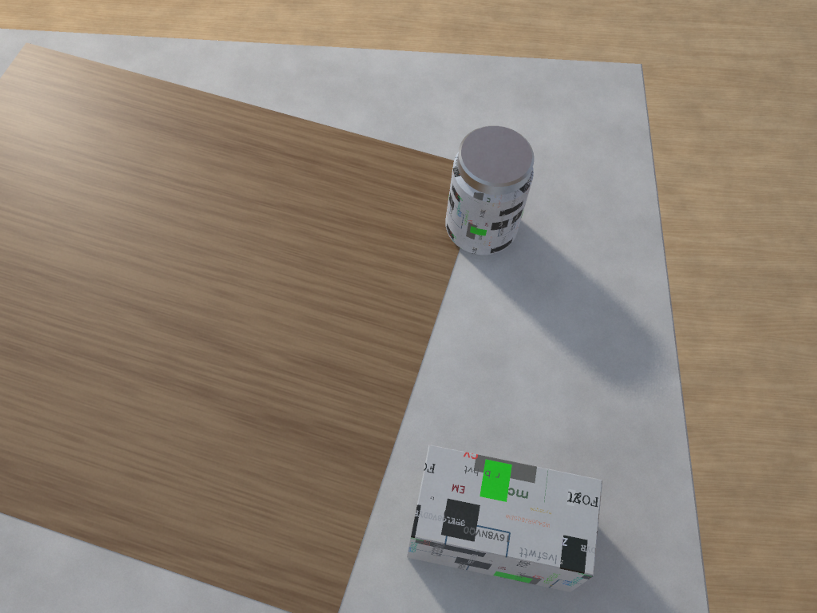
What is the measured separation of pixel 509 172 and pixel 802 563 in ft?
3.236

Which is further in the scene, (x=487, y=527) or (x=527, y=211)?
(x=527, y=211)

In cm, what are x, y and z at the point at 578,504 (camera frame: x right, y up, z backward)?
(11.6, -13.4, -55.7)

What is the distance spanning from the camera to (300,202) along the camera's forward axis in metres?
0.747

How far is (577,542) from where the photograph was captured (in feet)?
1.788

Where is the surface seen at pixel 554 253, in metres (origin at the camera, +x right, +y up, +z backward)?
(0.130, 0.047, -0.733)

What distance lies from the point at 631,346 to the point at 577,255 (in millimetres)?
96

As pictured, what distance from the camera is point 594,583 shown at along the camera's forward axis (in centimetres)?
60.5

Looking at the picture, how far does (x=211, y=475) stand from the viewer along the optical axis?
0.630 metres

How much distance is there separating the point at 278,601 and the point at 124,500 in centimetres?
14.0

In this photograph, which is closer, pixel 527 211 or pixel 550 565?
pixel 550 565

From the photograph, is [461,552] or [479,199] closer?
[461,552]

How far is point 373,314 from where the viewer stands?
2.289 feet

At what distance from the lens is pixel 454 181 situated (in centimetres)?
66.5

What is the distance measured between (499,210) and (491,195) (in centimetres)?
1.7

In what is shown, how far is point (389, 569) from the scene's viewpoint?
60.3 centimetres

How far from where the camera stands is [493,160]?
2.114 feet
